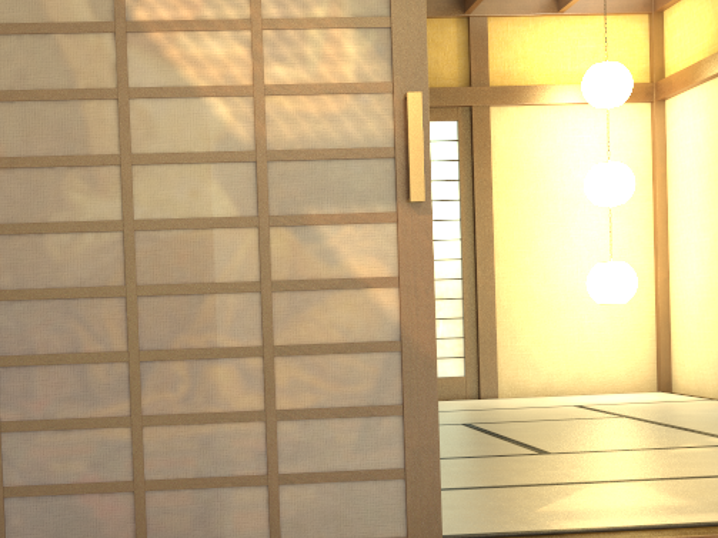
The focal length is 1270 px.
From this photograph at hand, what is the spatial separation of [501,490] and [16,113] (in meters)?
2.33

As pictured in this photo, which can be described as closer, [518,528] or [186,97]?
[186,97]

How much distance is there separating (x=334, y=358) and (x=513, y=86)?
21.6 feet

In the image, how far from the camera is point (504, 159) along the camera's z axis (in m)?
9.83

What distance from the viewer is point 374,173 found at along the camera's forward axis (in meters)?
3.58

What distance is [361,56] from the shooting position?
3.59 m

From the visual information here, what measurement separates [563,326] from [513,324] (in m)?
0.39

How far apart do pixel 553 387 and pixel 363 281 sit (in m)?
6.50

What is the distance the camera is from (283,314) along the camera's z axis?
3526 mm

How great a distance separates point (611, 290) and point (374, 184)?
5903 millimetres

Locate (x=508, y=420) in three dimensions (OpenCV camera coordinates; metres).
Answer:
(0.91, 0.93, 7.75)

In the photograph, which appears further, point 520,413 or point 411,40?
point 520,413

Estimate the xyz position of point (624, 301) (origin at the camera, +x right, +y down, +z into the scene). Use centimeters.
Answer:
(191, 24, 929)

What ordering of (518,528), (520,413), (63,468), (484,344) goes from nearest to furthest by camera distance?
(63,468)
(518,528)
(520,413)
(484,344)

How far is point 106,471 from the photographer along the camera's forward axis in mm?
3440

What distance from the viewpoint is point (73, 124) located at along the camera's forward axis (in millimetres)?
3467

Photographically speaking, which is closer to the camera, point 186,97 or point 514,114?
point 186,97

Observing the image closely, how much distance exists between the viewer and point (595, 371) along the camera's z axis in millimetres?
9871

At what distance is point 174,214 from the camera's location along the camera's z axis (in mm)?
3495

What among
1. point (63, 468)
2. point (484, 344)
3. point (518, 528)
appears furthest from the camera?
point (484, 344)

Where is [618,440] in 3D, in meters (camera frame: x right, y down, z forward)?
(1.30, 0.86, 6.41)

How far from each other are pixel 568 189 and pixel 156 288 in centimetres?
681

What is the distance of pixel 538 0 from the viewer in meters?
9.85
